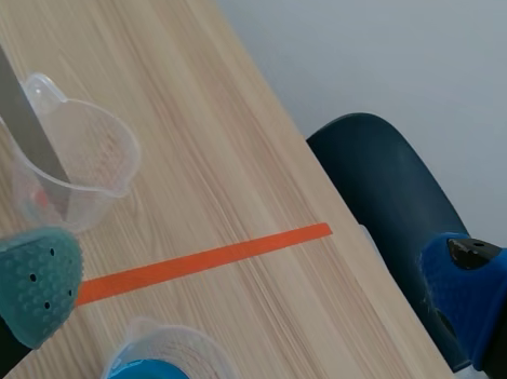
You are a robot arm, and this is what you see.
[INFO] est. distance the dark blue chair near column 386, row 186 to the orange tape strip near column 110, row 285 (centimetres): 46.0
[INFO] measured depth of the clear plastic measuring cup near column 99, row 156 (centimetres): 38.5
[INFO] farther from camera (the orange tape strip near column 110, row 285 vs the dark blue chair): dark blue chair
